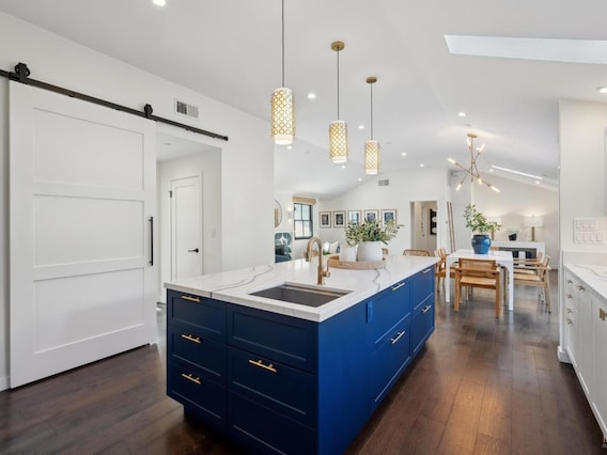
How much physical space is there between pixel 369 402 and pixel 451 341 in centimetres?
198

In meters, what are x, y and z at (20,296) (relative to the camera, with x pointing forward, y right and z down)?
(2.44, -2.20, 0.54)

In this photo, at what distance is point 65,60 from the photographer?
8.82 feet

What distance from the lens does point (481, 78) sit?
299cm

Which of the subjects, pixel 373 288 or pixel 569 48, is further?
pixel 569 48

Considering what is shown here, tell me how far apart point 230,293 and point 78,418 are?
1.40 m

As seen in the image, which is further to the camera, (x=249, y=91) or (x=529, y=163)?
(x=529, y=163)

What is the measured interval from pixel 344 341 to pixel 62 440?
1.76 metres

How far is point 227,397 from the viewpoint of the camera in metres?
1.77

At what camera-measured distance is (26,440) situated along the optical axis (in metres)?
1.84

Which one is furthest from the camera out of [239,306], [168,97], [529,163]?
[529,163]

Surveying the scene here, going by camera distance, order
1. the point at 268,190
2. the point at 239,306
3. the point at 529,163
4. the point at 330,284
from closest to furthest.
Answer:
the point at 239,306
the point at 330,284
the point at 268,190
the point at 529,163

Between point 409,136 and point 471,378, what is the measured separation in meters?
4.63

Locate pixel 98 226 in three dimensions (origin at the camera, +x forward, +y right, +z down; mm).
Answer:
(2920, -1896, -5)

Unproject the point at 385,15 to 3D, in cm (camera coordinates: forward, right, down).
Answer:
(246, 62, -163)

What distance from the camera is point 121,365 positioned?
2847mm

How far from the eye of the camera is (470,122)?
481 centimetres

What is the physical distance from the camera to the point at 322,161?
8713 mm

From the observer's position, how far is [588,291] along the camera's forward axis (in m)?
2.13

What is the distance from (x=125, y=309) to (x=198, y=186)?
1889mm

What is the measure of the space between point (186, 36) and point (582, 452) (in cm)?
395

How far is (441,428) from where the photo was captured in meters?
1.97

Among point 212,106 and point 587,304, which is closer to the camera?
point 587,304
